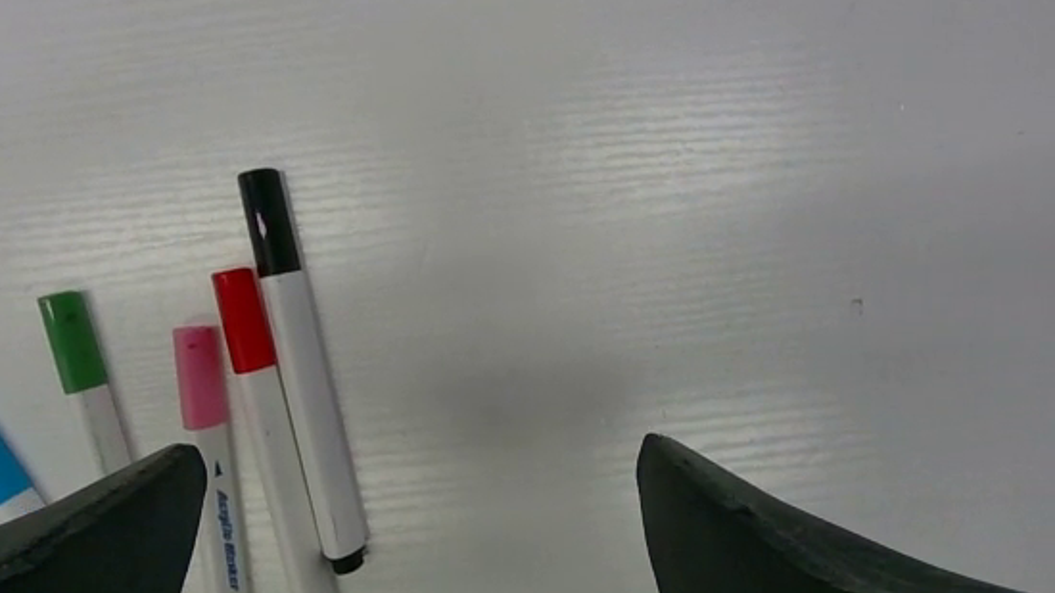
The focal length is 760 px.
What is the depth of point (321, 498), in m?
0.23
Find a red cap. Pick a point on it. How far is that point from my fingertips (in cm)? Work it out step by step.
Where the fingertips would meet: pixel (418, 461), depth ≈ 14.9 cm
Red cap: pixel (246, 332), depth ≈ 22.6 cm
Forward = object depth - fingertip depth = 22.6 - 14.9 = 7.7 cm
Right of the fingertips ≈ -5.4 cm
Down from the fingertips ≈ -2.8 cm
Distance = √(forward² + right² + down²) = √(7.7² + (-5.4)² + (-2.8)²) = 9.8 cm
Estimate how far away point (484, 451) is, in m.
0.23
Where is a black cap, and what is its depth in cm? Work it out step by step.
Location: (263, 194)
Edge pixels: (258, 169), (280, 272)
Size in pixels = √((280 - 258)² + (272 - 169)²) = 105 px
Actual size ≈ 3.0 cm
Distance from the camera = focal length · actual size / size in pixels = 760 · 3.0 / 105 = 21.7 cm
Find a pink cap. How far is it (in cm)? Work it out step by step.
Location: (196, 342)
Edge pixels: (195, 327), (206, 426)
Size in pixels = √((206 - 195)² + (426 - 327)²) = 100 px
Actual size ≈ 3.0 cm
Distance from the camera = focal length · actual size / size in pixels = 760 · 3.0 / 100 = 22.8 cm
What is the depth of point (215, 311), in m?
0.23
